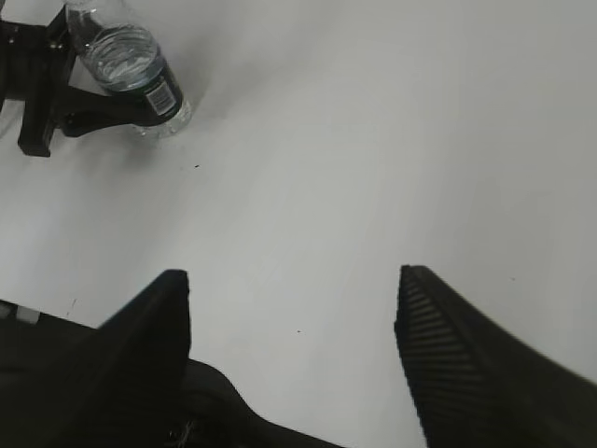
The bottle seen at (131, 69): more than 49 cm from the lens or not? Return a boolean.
false

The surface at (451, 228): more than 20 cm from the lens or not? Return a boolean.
true

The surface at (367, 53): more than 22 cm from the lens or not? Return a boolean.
true

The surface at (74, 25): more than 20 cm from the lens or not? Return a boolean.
true

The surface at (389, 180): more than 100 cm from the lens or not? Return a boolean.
false

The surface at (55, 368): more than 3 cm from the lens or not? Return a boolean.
true

